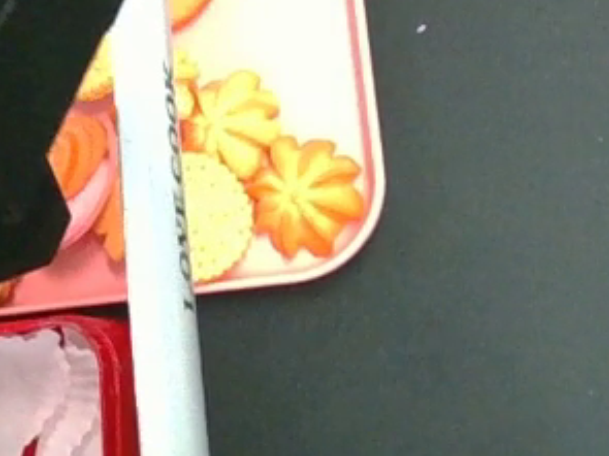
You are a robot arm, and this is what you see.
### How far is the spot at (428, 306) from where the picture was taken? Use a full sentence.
The distance between the camera and the spot at (428, 306) comes out to 32.3 cm.

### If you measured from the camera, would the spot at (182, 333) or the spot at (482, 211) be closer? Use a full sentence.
Out of the spot at (182, 333) and the spot at (482, 211), closest to the camera is the spot at (182, 333).

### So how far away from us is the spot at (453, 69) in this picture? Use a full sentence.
From the viewpoint of this photo, the spot at (453, 69) is 33.4 cm away.

